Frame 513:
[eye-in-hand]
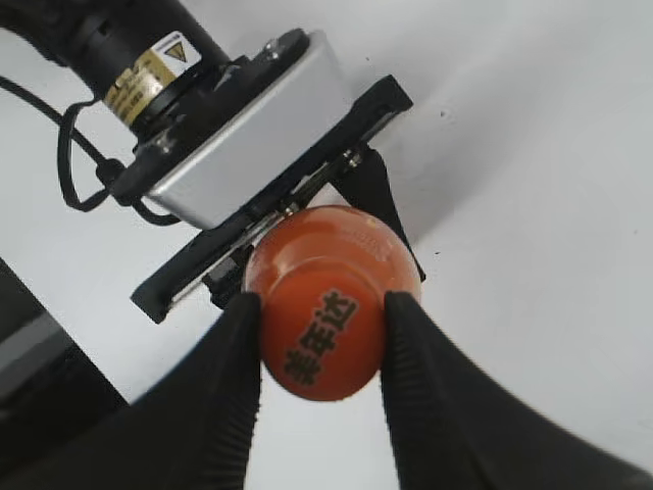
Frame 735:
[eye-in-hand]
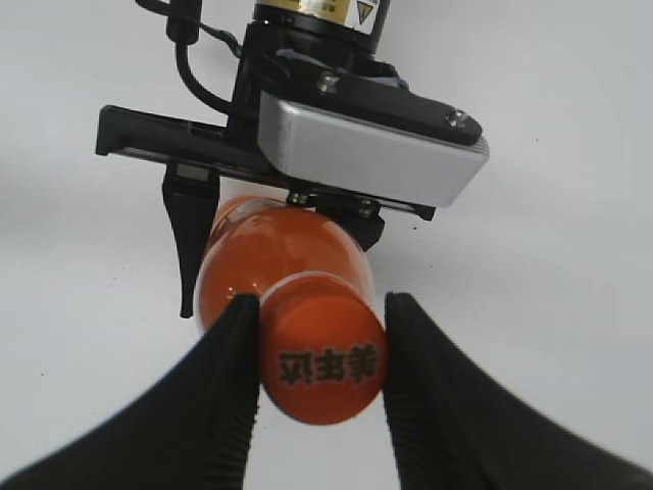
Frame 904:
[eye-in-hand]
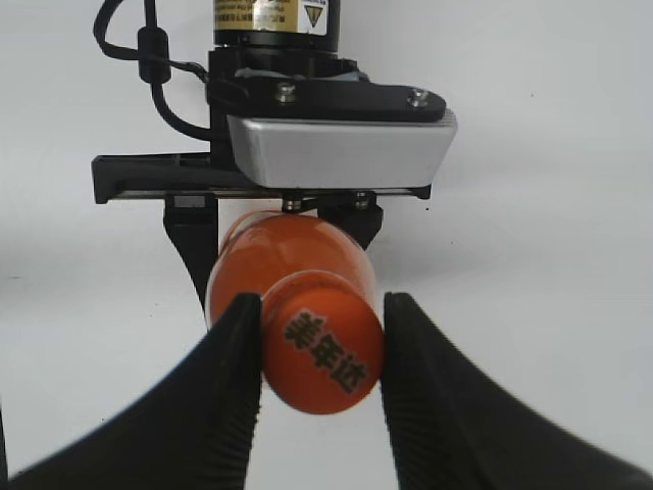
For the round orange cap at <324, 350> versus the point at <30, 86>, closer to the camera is the round orange cap at <324, 350>.
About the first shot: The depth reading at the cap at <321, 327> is 106 millimeters.
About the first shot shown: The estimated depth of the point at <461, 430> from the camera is 68 millimeters.
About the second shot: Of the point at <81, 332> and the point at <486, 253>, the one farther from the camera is the point at <486, 253>.
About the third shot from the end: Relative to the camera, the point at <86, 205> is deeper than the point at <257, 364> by 150 millimeters.
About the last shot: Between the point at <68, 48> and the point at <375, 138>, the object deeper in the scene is the point at <68, 48>.
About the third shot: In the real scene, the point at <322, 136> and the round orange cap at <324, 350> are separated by 68 millimeters, point to point.
